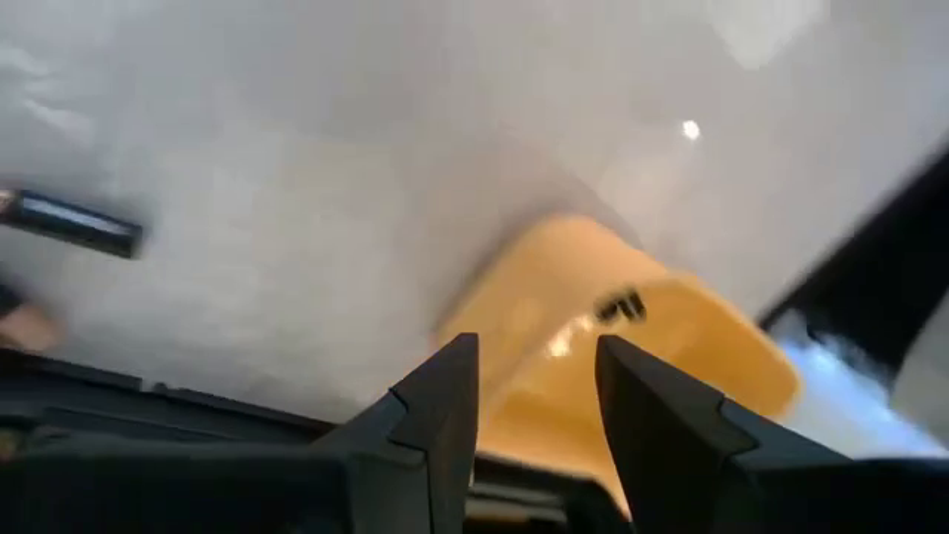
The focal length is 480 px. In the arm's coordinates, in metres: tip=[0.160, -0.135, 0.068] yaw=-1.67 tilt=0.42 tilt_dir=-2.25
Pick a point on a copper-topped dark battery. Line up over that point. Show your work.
Copper-topped dark battery: pixel (37, 214)
Where the gripper would land: (426, 208)
Offset right in the picture ≈ -0.110 m
Offset up in the picture ≈ 0.020 m
Picture right, in the arm's axes = (cos(yaw), sin(yaw)) = (cos(-1.67), sin(-1.67)) = (-0.099, -0.995)
Picture up, in the arm's axes = (-sin(yaw), cos(yaw)) = (0.995, -0.099)
Move = offset right × picture right + offset up × picture up = -0.110 × (-0.099, -0.995) + 0.020 × (0.995, -0.099) = (0.031, 0.107) m
New position = tip + move = (0.160, -0.135) + (0.031, 0.107) = (0.191, -0.028) m
Length of the move = √(0.031² + 0.107²) = 0.111 m
Lined up already (within 0.02 m)? 0.111 ≥ 0.02, so no
